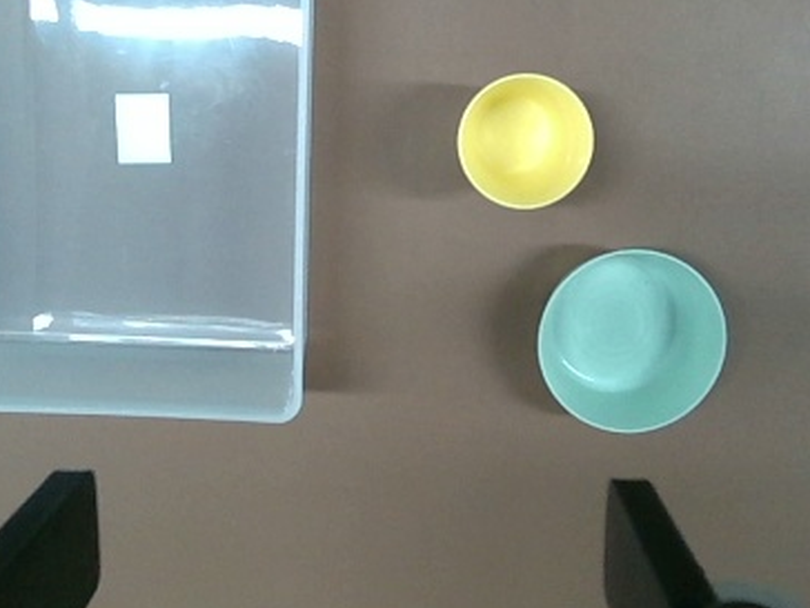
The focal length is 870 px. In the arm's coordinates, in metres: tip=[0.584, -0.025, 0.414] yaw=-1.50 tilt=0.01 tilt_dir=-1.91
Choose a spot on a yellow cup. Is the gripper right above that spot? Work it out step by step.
Yellow cup: pixel (526, 130)
Where the gripper would land: (390, 238)
Offset right in the picture ≈ 0.090 m
Offset up in the picture ≈ 0.071 m
Picture right, in the arm's axes = (cos(yaw), sin(yaw)) = (cos(-1.50), sin(-1.50)) = (0.071, -0.997)
Picture up, in the arm's axes = (-sin(yaw), cos(yaw)) = (0.997, 0.071)
Move = offset right × picture right + offset up × picture up = 0.090 × (0.071, -0.997) + 0.071 × (0.997, 0.071) = (0.077, -0.085) m
Goal = tip + move = (0.584, -0.025) + (0.077, -0.085) = (0.661, -0.110) m
Length of the move = √(0.077² + (-0.085)²) = 0.115 m
Lined up (within 0.02 m)? 0.115 ≥ 0.02, so no
